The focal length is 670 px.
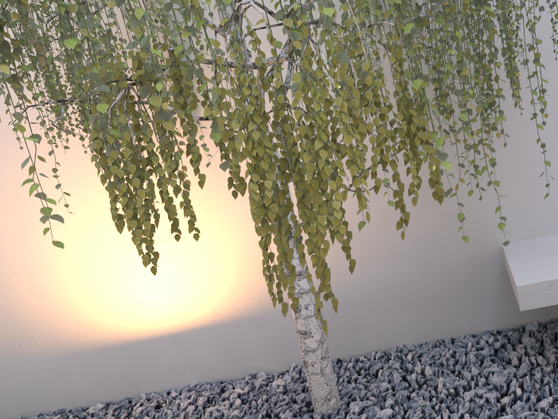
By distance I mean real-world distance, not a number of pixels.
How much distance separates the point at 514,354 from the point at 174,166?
170 centimetres

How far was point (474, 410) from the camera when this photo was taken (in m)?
2.37

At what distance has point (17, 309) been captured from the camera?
11.9 feet

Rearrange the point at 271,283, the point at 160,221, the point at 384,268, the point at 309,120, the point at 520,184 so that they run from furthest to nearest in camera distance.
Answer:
the point at 160,221, the point at 384,268, the point at 520,184, the point at 271,283, the point at 309,120

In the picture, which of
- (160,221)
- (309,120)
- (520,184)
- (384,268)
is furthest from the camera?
(160,221)

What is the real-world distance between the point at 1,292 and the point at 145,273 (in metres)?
0.70

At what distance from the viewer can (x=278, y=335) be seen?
3.35 meters

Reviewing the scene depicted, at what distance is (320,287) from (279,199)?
0.79 ft

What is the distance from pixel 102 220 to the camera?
3446 mm

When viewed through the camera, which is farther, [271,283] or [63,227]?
[63,227]

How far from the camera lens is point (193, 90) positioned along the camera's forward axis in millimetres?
3168

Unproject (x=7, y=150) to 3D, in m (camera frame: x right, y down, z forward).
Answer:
(-1.19, -0.26, 3.49)

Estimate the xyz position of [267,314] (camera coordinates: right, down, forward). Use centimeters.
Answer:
(-5, 51, 334)

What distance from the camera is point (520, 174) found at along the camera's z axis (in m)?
2.94

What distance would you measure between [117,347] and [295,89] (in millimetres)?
2399

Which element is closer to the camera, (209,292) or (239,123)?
(239,123)

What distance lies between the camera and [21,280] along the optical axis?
141 inches

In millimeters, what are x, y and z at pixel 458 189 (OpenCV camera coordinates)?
(809, -97, 3023)

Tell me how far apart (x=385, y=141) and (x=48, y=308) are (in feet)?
7.88

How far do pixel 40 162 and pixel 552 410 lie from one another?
2552 millimetres

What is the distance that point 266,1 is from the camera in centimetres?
309

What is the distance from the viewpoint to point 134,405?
345 centimetres

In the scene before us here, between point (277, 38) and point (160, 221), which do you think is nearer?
point (277, 38)
